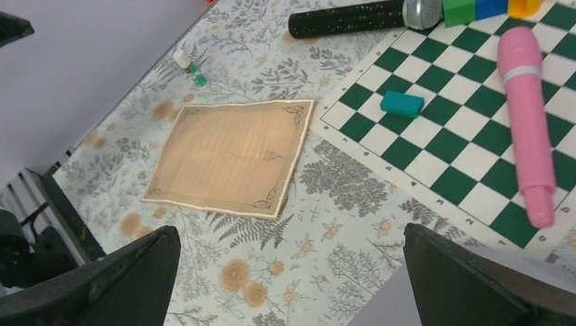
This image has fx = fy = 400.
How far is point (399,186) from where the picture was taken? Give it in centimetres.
45.8 centimetres
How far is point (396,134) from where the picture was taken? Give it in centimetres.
49.6 centimetres
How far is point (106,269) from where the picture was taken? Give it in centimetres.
9.7 centimetres
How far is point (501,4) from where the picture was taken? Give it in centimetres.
51.6 centimetres
